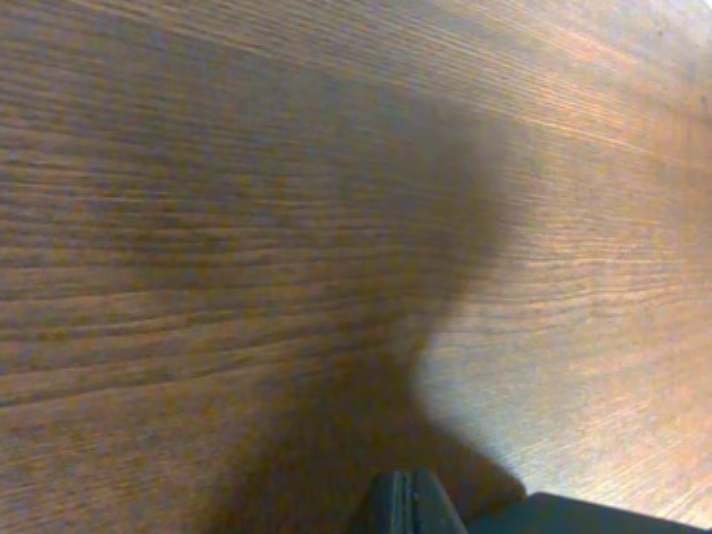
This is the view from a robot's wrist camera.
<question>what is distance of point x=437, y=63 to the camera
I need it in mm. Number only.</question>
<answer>262</answer>
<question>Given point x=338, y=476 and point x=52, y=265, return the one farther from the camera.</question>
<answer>point x=338, y=476</answer>
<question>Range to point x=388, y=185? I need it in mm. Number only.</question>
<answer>239</answer>
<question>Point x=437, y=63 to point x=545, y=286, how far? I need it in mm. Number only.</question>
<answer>125</answer>
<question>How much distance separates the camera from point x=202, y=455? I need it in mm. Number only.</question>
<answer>183</answer>
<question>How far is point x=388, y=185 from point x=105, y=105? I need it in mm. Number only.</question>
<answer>105</answer>
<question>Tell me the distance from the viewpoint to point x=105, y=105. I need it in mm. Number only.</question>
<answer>170</answer>
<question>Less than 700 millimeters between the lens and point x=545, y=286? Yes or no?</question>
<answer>yes</answer>
